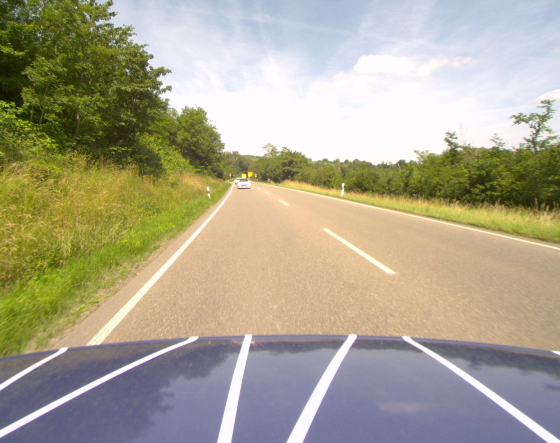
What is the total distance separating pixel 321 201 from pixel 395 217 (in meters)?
8.04

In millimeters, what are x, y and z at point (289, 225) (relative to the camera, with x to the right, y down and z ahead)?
(258, 105, 10841)

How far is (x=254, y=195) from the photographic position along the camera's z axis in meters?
27.6

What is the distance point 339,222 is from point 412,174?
89.4ft

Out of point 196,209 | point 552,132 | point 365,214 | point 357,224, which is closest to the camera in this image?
point 357,224

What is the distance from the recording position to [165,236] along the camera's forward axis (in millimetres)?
8907

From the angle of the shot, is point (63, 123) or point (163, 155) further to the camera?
point (163, 155)

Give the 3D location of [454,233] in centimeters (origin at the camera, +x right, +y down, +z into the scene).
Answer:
(491, 29, 949)

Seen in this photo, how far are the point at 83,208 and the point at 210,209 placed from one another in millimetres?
8782

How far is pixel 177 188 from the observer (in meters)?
21.4

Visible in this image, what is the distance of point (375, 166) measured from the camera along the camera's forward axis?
39.9 metres

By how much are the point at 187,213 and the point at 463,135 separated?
23.1 meters

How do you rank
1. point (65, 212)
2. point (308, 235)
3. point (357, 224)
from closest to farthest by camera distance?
point (65, 212), point (308, 235), point (357, 224)

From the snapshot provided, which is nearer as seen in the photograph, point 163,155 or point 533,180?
point 533,180

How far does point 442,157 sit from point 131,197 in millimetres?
29523

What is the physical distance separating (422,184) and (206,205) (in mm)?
23486

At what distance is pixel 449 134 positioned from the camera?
31790mm

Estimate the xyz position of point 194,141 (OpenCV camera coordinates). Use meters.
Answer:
(-12.90, -11.86, 43.78)

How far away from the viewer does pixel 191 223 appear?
463 inches

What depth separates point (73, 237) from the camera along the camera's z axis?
610cm

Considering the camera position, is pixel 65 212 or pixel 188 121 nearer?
pixel 65 212

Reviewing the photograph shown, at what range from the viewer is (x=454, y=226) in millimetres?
10520

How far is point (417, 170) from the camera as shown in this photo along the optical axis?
32.4 m
